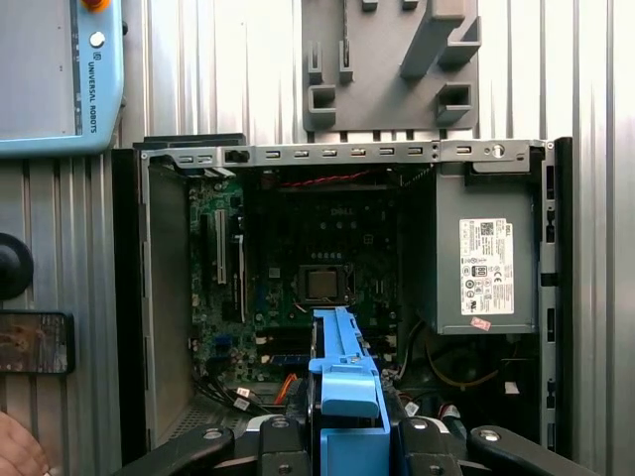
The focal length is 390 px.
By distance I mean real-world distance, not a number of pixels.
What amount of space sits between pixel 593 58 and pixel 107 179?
0.606 meters

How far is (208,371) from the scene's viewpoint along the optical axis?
0.452 m

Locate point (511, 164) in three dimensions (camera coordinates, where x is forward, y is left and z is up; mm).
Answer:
(302, -150, 61)

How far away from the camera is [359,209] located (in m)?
0.458

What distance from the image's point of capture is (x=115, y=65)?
0.439 metres

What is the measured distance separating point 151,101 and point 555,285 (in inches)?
18.71

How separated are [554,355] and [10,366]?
59.7 cm

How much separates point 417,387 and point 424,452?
39.6 centimetres

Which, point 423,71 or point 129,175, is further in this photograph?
point 423,71

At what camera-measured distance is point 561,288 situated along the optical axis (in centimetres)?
30.3

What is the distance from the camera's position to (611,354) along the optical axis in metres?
0.467

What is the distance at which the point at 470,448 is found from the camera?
0.349ft

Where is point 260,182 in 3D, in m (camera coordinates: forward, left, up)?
(0.445, 0.065, 0.068)

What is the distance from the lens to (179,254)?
43.3 centimetres

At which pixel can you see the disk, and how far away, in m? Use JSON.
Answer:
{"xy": [342, 381], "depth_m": 0.130}

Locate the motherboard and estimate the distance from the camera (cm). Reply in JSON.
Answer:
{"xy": [279, 298], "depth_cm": 46.3}

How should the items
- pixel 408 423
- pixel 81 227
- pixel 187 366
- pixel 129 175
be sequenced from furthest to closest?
1. pixel 81 227
2. pixel 187 366
3. pixel 129 175
4. pixel 408 423

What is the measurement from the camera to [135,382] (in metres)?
0.312

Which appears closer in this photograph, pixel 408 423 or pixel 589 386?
pixel 408 423
